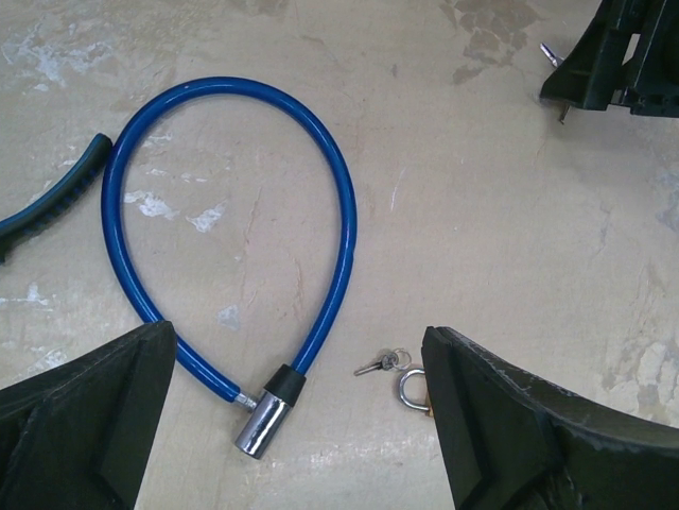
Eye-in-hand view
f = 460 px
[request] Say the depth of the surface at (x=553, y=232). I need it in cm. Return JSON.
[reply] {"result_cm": 39.9}
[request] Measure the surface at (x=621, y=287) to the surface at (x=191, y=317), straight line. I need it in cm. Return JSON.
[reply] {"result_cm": 36.9}
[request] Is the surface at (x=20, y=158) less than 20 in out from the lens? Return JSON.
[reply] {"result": true}
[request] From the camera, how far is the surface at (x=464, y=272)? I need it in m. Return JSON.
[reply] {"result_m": 0.370}
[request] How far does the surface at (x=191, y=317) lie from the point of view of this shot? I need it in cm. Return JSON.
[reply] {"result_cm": 30.5}
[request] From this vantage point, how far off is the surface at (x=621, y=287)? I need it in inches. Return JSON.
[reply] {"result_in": 16.3}
